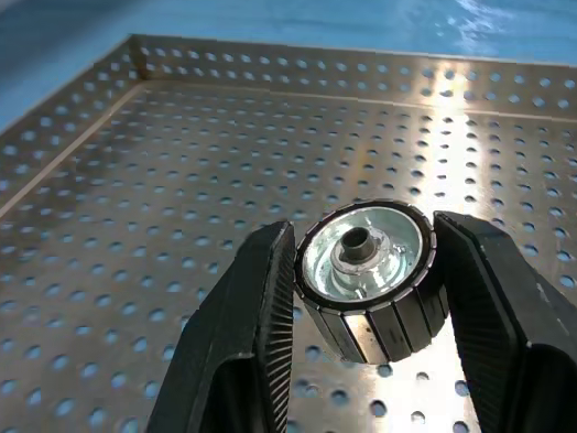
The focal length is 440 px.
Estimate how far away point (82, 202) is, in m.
0.273
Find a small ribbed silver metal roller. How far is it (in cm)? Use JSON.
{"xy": [370, 289], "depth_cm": 8.9}
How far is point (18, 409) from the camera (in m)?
0.183
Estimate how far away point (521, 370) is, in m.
0.062
